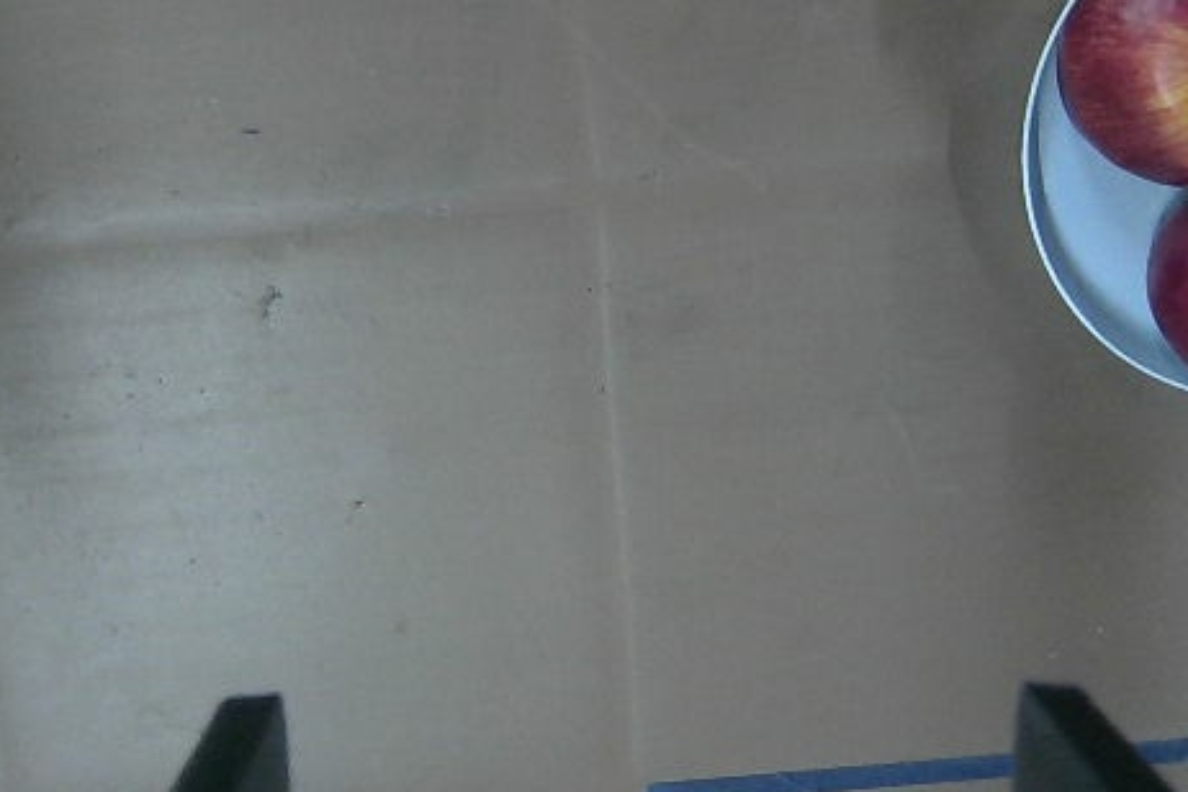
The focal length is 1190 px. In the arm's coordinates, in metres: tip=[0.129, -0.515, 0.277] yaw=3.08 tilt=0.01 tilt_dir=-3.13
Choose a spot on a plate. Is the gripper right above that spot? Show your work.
Plate: at (1081, 266)
Where the gripper would land: (583, 371)
Error right in the picture ≈ 0.177 m
Error up in the picture ≈ 0.036 m
Picture right, in the arm's axes = (cos(yaw), sin(yaw)) = (cos(3.08), sin(3.08)) = (-0.998, 0.062)
Picture up, in the arm's axes = (-sin(yaw), cos(yaw)) = (-0.062, -0.998)
Move = error right × picture right + error up × picture up = 0.177 × (-0.998, 0.062) + 0.036 × (-0.062, -0.998) = (-0.179, -0.025) m
New position = tip + move = (0.129, -0.515) + (-0.179, -0.025) = (-0.050, -0.540) m
Length of the move = √((-0.179)² + (-0.025)²) = 0.181 m
Lined up (within 0.02 m)? 0.181 ≥ 0.02, so no
